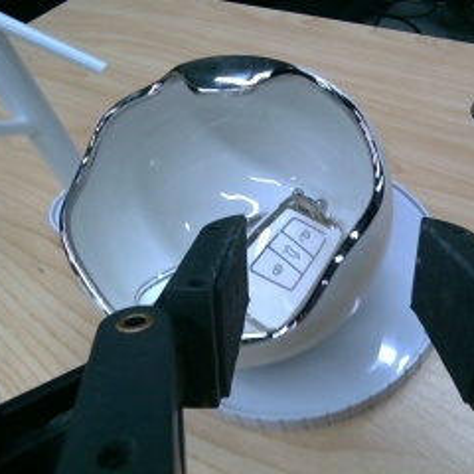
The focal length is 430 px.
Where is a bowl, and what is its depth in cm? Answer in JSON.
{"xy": [241, 139], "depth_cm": 22.4}
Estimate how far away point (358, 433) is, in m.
0.19
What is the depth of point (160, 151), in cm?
21.4
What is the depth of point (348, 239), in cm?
14.4
